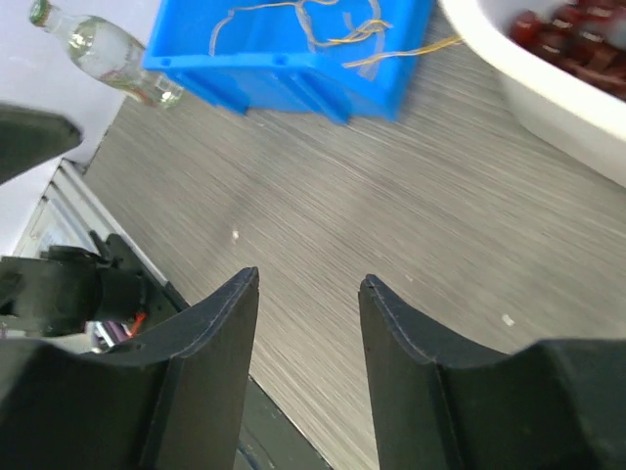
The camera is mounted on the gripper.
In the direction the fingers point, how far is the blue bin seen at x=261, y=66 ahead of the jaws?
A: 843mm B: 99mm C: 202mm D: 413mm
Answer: C: 202mm
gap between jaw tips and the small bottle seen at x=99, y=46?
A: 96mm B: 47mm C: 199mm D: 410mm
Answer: D: 410mm
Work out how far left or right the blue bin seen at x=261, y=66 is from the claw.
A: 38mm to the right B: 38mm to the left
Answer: B: 38mm to the left
